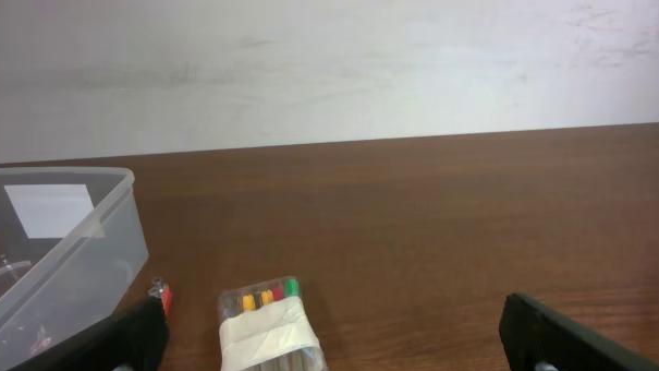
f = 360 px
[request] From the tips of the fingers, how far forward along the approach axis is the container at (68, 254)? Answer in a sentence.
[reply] Depth-wise, along the approach, the container at (68, 254) lies in front of the fingers by 12.8 cm.
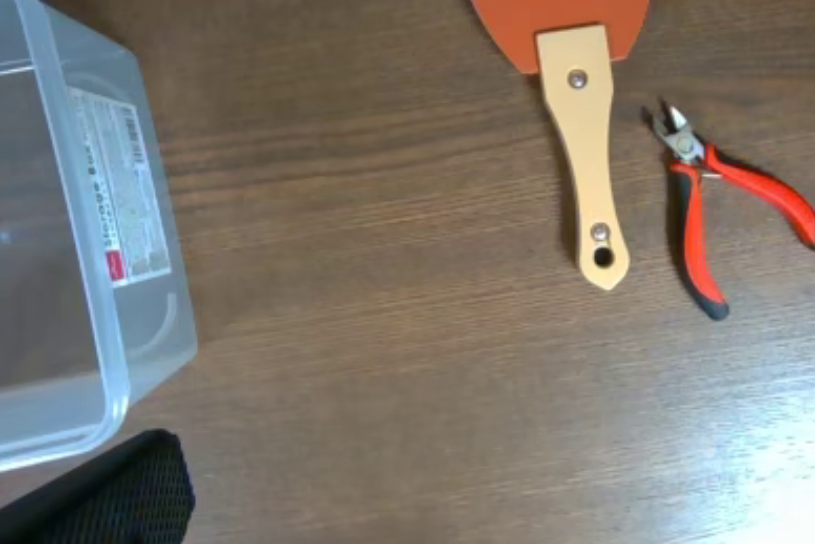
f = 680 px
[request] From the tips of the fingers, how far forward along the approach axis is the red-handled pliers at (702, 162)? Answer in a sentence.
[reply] Depth-wise, along the approach, the red-handled pliers at (702, 162) lies in front of the fingers by 25.5 cm.
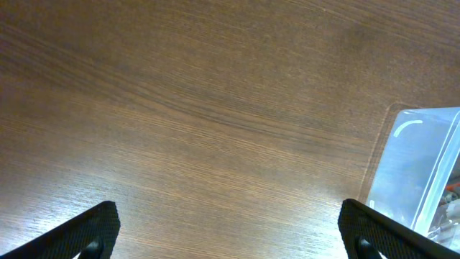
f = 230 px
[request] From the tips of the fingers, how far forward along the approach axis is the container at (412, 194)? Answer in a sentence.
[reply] Depth-wise, along the approach, the container at (412, 194) lies in front of the fingers by 17.5 cm.
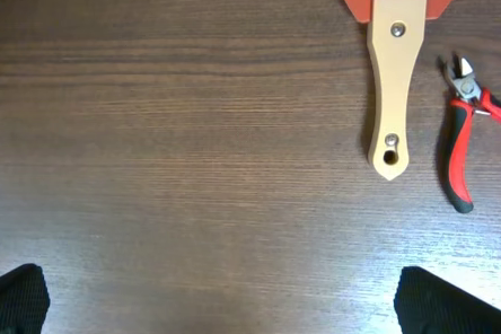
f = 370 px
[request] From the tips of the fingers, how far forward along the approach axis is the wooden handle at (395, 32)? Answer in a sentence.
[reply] Depth-wise, along the approach, the wooden handle at (395, 32) lies in front of the fingers by 19.3 cm.
